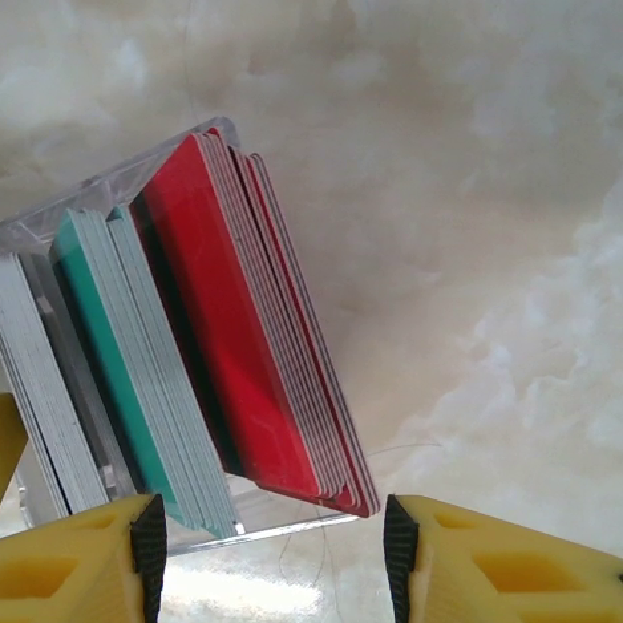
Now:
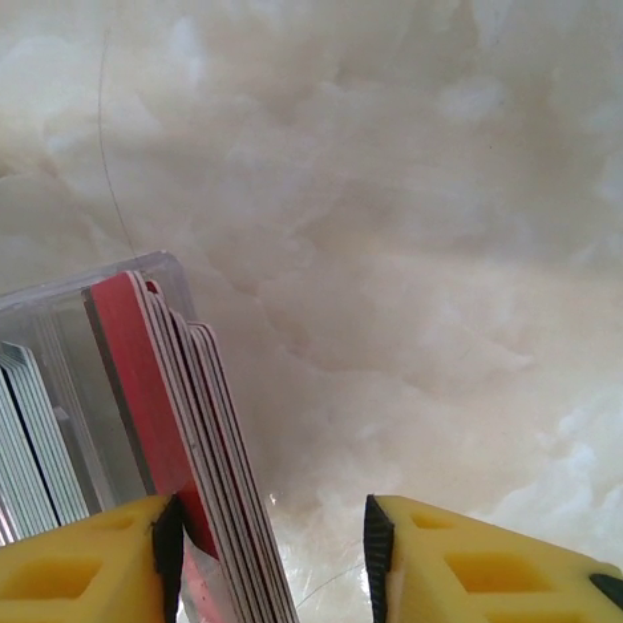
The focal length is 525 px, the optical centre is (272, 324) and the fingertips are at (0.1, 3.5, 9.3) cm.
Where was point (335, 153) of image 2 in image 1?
[257, 125]
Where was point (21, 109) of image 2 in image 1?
[12, 125]
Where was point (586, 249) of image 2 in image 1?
[470, 176]
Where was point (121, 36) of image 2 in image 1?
[82, 60]
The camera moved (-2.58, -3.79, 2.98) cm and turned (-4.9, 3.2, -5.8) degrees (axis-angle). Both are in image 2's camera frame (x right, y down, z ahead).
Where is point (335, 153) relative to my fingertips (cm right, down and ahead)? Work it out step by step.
Match in image 1: (257, 125)
Lens distortion: small
Corrected for the turn = (257, 125) rotated by (4.9, -3.2, 5.8) degrees = (250, 69)
Shift in x = 250 − 335 = -85 px
Pixels from centre = 250 − 272 = -22 px
Depth = (focal length × move right − pixels from centre × move ahead) ÷ shift = (525 × (-2.58) − (-22) × 2.98) ÷ (-85) = (-1354.5 − (-65.56)) ÷ (-85) = -1288.94 ÷ (-85) = 15.2 cm
Right of the camera = (x − centre x) × depth ÷ focal length = (335 − 272) × 15.2 ÷ 525 = 1.8 cm
Down from the camera = (y − centre y) × depth ÷ focal length = (153 − 324) × 15.2 ÷ 525 = -5.0 cm
From the fingertips = (right, down, depth) − fingertips = (1.8, -5.0, 15.2) − (0.1, 3.5, 9.3) = (1.7, -8.5, 5.9) cm
Between the fingers? no
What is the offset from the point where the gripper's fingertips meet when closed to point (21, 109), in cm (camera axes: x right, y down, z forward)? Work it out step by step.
Match in image 1: (12, 125)
Lens distortion: small
Corrected for the turn = (12, 125) rotated by (4.9, -3.2, 5.8) degrees = (-11, 36)
Shift in y = 36 − 109 = -73 px
Pixels from centre = 36 − 324 = -288 px
Depth = (focal length × move down − pixels from centre × move ahead) ÷ shift = (525 × (-3.79) − (-288) × 2.98) ÷ (-73) = (-1989.75 − (-858.24)) ÷ (-73) = -1131.51 ÷ (-73) = 15.5 cm
Right of the camera = (x − centre x) × depth ÷ focal length = (21 − 272) × 15.5 ÷ 525 = -7.4 cm
Down from the camera = (y − centre y) × depth ÷ focal length = (109 − 324) × 15.5 ÷ 525 = -6.3 cm
From the fingertips = (right, down, depth) − fingertips = (-7.4, -6.3, 15.5) − (0.1, 3.5, 9.3) = (-7.5, -9.8, 6.2) cm
Between the fingers? no
